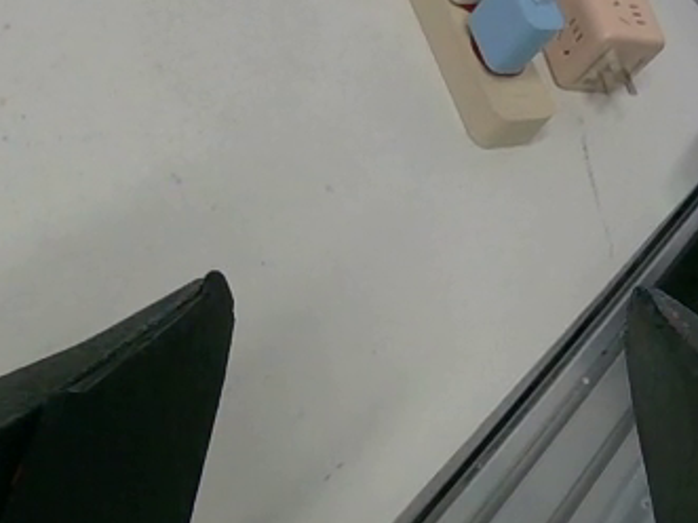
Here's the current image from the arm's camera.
<question>I'd like the distance from the camera to the spot at pixel (515,496).</question>
<answer>The camera is 38.8 cm from the spot at pixel (515,496).</answer>
<question>If I'm looking through this camera, how far away is the spot at pixel (203,51)?</question>
<answer>Around 43.1 cm.</answer>
<question>If I drew a straight line from the spot at pixel (108,357) to the spot at pixel (237,224), how long would it be?</question>
<answer>About 29.0 cm, straight-line.</answer>
<question>Which is closer to the camera if you compare the spot at pixel (481,418) and the spot at pixel (108,357)?</question>
<answer>The spot at pixel (108,357), I think.</answer>
<question>Measure the straight-line distance from the spot at pixel (515,496) to the spot at pixel (673,247).</question>
<answer>Close to 20.0 cm.</answer>
